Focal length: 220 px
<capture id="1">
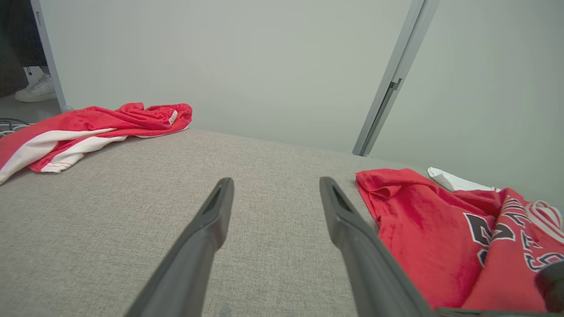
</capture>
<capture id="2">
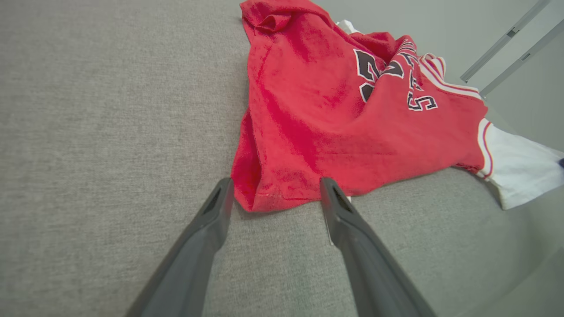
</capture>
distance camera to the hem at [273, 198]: 5 in
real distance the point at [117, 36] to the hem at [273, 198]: 7 in
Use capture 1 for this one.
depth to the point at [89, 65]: 24 in
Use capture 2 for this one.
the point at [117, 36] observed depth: 7 in
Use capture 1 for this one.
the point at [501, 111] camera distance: 26 in
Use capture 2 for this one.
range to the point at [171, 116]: 6 in
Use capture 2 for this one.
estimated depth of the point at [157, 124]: 5 in
